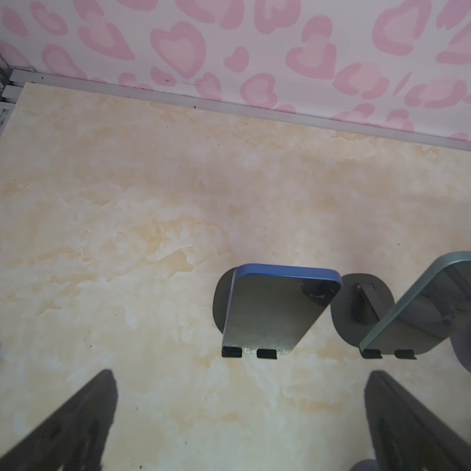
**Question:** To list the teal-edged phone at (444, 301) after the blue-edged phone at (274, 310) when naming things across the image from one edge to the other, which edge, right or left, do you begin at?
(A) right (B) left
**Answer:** B

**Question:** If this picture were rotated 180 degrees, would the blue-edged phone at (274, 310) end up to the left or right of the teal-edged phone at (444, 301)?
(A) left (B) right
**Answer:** B

